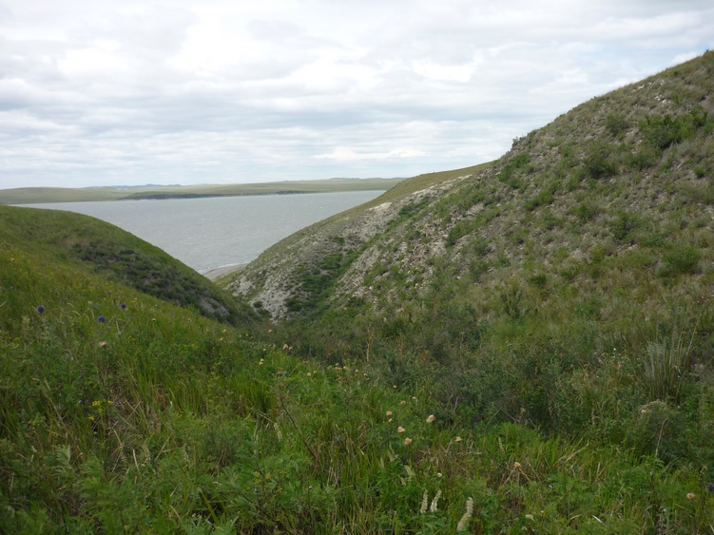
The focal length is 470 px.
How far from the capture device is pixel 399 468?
3209mm

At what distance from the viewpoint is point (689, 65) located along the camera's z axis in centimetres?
2161

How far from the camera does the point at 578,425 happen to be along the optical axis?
4945mm

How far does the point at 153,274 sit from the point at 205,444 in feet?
85.7

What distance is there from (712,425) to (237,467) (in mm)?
5026

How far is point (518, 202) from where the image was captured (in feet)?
72.6

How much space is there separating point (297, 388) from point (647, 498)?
9.75 feet

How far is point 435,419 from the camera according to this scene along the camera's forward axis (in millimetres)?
4832

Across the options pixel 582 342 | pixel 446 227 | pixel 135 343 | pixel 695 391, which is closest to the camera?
pixel 135 343

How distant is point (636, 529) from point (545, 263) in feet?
47.6

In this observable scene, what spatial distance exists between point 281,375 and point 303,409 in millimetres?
662

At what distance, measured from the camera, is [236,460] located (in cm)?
317

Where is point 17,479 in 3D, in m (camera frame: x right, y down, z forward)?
(-1.85, 1.15, 2.54)

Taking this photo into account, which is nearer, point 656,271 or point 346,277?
point 656,271

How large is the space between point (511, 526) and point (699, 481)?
2.23 m

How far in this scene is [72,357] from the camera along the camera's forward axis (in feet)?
13.5

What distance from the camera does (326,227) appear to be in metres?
49.0

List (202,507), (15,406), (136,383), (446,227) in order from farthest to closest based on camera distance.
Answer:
1. (446,227)
2. (136,383)
3. (15,406)
4. (202,507)

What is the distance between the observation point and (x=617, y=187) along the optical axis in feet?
57.1

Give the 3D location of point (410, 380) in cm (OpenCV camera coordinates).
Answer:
(74, 157, 647)

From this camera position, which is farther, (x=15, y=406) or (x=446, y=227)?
(x=446, y=227)

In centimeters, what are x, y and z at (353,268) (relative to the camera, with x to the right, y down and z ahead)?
(-28, 7, 3384)

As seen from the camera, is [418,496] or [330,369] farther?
[330,369]
